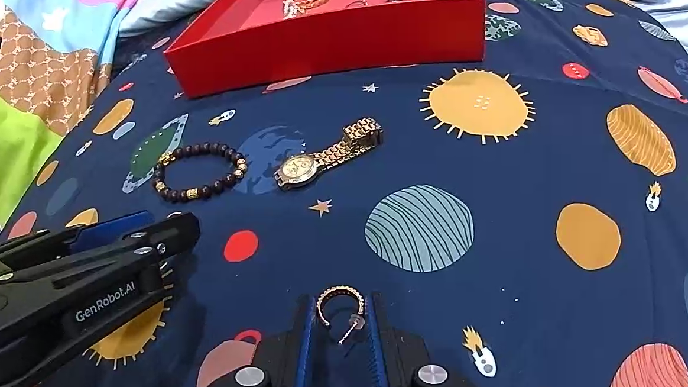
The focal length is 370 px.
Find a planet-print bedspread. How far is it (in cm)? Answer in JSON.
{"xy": [564, 209], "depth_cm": 15.0}
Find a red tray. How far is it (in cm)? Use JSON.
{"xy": [242, 41], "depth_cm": 23.5}
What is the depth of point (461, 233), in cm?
15.6
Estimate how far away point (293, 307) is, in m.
0.152
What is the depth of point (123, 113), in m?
0.309
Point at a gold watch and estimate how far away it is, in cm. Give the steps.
Location: (363, 134)
Endpoints: (276, 182), (380, 126)
Size in the image = sqrt((380 - 276)^2 + (182 - 126)^2) = 118 px
Actual size: about 6.4 cm
Depth = focal length * actual size / size in the image = 370 * 6.4 / 118 = 20.1 cm
